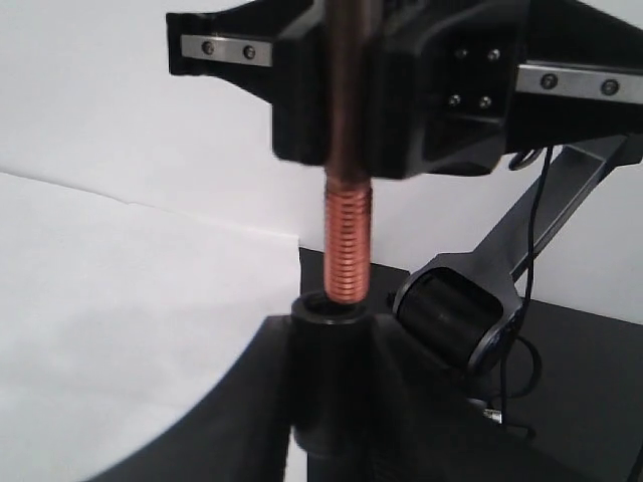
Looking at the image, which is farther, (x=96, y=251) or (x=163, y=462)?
(x=96, y=251)

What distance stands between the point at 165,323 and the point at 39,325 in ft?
0.383

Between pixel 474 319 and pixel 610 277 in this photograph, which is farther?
pixel 610 277

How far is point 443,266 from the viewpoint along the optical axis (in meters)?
0.471

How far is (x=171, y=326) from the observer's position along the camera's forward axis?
53.2cm

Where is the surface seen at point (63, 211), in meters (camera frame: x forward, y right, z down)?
(0.676, -0.349, -0.011)

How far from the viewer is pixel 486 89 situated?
0.118 metres

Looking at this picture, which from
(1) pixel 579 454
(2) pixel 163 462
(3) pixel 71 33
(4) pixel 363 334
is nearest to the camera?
(2) pixel 163 462

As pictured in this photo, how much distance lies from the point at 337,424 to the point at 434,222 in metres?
0.681

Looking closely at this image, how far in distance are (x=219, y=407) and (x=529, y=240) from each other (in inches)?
15.41

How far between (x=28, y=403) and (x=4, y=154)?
413 millimetres

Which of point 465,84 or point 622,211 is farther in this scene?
point 622,211

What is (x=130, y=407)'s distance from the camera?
435 mm

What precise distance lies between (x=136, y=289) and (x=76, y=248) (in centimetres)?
10.5

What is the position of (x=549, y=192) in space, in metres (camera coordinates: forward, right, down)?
(0.424, 0.193, -0.023)

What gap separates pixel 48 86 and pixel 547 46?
669 millimetres

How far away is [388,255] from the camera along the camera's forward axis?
0.799 m

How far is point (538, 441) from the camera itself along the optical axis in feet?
1.759

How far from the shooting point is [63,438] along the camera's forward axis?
397 mm

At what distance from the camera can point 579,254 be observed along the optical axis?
79.5 centimetres

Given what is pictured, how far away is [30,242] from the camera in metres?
0.599

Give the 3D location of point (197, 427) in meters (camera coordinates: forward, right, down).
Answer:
(0.072, -0.018, 0.030)

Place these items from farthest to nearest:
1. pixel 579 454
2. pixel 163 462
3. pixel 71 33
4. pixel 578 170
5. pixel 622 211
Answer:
pixel 622 211 > pixel 71 33 > pixel 579 454 > pixel 578 170 > pixel 163 462
